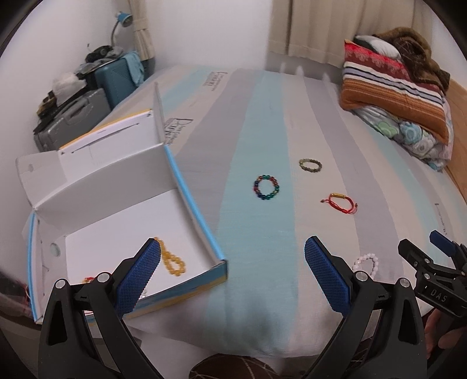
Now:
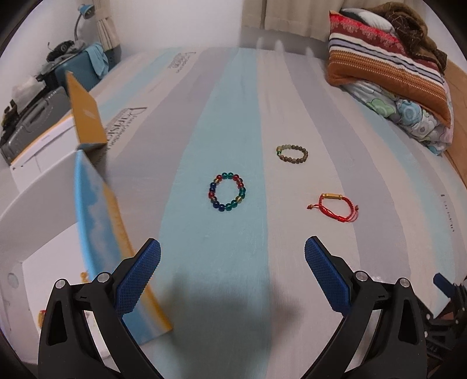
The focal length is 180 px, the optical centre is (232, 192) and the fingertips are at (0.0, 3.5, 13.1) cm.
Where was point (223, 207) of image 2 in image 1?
[264, 197]
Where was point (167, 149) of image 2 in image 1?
[218, 155]
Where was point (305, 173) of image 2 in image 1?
[320, 179]
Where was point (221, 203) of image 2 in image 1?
[263, 194]
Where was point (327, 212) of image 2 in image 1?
[334, 205]
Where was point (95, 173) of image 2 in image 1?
[177, 166]
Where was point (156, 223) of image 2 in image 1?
[217, 205]
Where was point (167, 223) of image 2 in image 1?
[225, 205]
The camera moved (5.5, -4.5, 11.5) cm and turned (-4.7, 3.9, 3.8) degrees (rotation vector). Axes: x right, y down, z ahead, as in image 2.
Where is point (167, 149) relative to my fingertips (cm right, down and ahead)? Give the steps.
In image 1: (218, 155)
Lens distortion: too large to triangulate
Depth ≈ 33.1 cm
Right of the camera ≈ -12.7 cm
Down from the camera ≈ -8.3 cm
Offset = (right, down, depth) - fingertips = (-12.7, -8.3, 33.1) - (0.0, 3.5, 13.1) = (-12.7, -11.8, 20.0) cm
Between the fingers? no
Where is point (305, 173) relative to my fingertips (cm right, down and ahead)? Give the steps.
In image 1: (320, 179)
Lens distortion: small
With the camera's turn undone = (320, 179) rotated by (4.7, -3.9, -3.8) degrees = (305, 159)
Parallax in y = 159 - 173 = -14 px
Pixels from centre = 159 - 192 = -33 px
Depth = (focal length × move down - pixels from centre × move ahead) / parallax = (180 × (-4.5) - (-33) × 11.5) / (-14) = (-810 - (-379.5)) / (-14) = -430.5 / (-14) = 30.8 cm
Right of the camera ≈ 13.4 cm
Down from the camera ≈ -3.3 cm
Offset = (right, down, depth) - fingertips = (13.4, -3.3, 30.8) - (0.0, 3.5, 13.1) = (13.4, -6.8, 17.7) cm
Between the fingers? no
